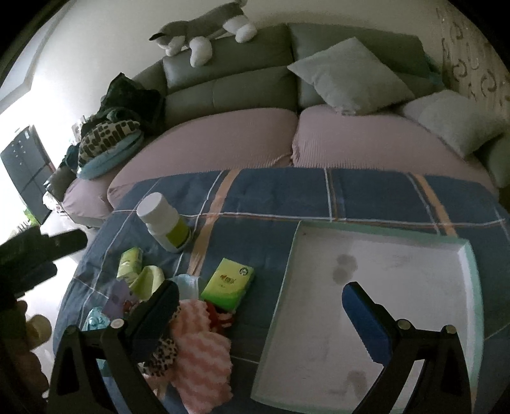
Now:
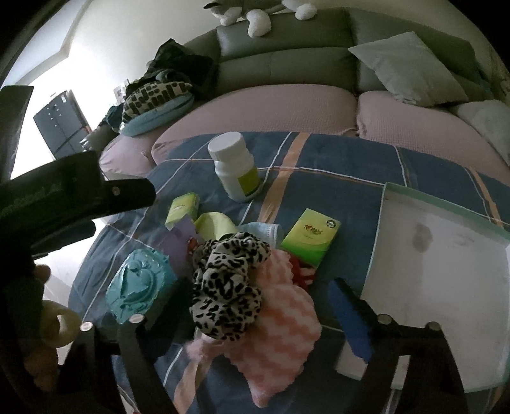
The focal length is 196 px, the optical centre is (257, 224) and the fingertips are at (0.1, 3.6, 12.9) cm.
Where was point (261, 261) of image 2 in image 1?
[172, 318]
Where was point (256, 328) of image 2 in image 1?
[178, 367]
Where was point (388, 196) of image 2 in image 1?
[307, 232]
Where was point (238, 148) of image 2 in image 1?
[161, 208]
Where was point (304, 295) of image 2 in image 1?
[216, 339]
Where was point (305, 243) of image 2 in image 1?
[220, 292]
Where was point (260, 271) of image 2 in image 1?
[175, 324]
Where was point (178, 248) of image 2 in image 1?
[116, 310]
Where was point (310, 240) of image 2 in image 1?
[224, 289]
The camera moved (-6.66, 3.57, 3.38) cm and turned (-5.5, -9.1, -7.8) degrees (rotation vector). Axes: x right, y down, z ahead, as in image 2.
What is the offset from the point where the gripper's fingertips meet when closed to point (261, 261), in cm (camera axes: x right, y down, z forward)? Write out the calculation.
In image 1: (172, 318)
Lens distortion: too large to triangulate
Depth ≈ 13.9 cm
Right of the camera = (x - centre x) * depth / focal length = (261 - 257) * 13.9 / 196 = 0.3 cm
Down from the camera = (y - centre y) * depth / focal length = (261 - 224) * 13.9 / 196 = 2.6 cm
Offset = (right, down, depth) - fingertips = (0.3, 2.6, 13.9) - (0.1, 3.6, 12.9) = (0.2, -1.0, 1.0) cm
Would the fingertips close on that exact spot? maybe
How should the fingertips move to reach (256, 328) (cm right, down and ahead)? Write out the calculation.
In image 1: (178, 367)
Lens distortion: too large to triangulate
Depth ≈ 12.4 cm
Right of the camera ≈ -0.1 cm
Down from the camera ≈ 7.3 cm
Offset = (right, down, depth) - fingertips = (-0.1, 7.3, 12.4) - (0.1, 3.6, 12.9) = (-0.2, 3.7, -0.5) cm
Would the fingertips close on that exact spot? no
